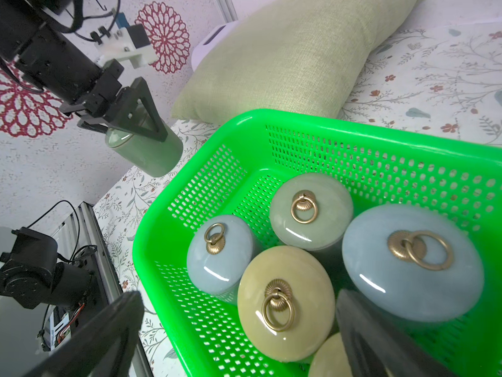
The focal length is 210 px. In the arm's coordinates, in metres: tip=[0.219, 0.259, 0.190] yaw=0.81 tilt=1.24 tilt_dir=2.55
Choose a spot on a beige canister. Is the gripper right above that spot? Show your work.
Beige canister: at (286, 303)
Where the gripper would land: (290, 335)
Gap right in the image ≈ 0.000 m
Gap up in the image ≈ 0.018 m
Image right, in the arm's axes = (cos(yaw), sin(yaw)) = (cos(0.81), sin(0.81)) = (0.689, 0.724)
Image up, in the arm's axes = (-sin(yaw), cos(yaw)) = (-0.724, 0.689)
Move = gap right · image right + gap up · image up = 0.000 · (0.689, 0.724) + 0.018 · (-0.724, 0.689) = (-0.013, 0.012) m
New position = tip + move = (0.219, 0.259) + (-0.013, 0.012) = (0.206, 0.271) m
Distance to move = √((-0.013)² + 0.012²) = 0.018 m
Lined up (within 0.02 m)? 0.018 < 0.02, so yes
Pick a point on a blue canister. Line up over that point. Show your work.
Blue canister: at (221, 258)
Where the gripper would land: (290, 335)
Gap right in the image ≈ -0.061 m
Gap up in the image ≈ 0.065 m
Image right, in the arm's axes = (cos(yaw), sin(yaw)) = (cos(0.81), sin(0.81)) = (0.689, 0.724)
Image up, in the arm's axes = (-sin(yaw), cos(yaw)) = (-0.724, 0.689)
Move = gap right · image right + gap up · image up = -0.061 · (0.689, 0.724) + 0.065 · (-0.724, 0.689) = (-0.089, 0.001) m
New position = tip + move = (0.219, 0.259) + (-0.089, 0.001) = (0.130, 0.260) m
Distance to move = √((-0.089)² + 0.001²) = 0.089 m
Lined up to begin with (within 0.02 m)? 0.089 ≥ 0.02, so no
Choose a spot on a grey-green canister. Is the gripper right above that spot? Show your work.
Grey-green canister: at (310, 210)
Where the gripper would land: (290, 335)
Gap right in the image ≈ 0.034 m
Gap up in the image ≈ 0.089 m
Image right, in the arm's axes = (cos(yaw), sin(yaw)) = (cos(0.81), sin(0.81)) = (0.689, 0.724)
Image up, in the arm's axes = (-sin(yaw), cos(yaw)) = (-0.724, 0.689)
Move = gap right · image right + gap up · image up = 0.034 · (0.689, 0.724) + 0.089 · (-0.724, 0.689) = (-0.041, 0.086) m
New position = tip + move = (0.219, 0.259) + (-0.041, 0.086) = (0.178, 0.345) m
Distance to move = √((-0.041)² + 0.086²) = 0.095 m
Lined up (within 0.02 m)? 0.095 ≥ 0.02, so no
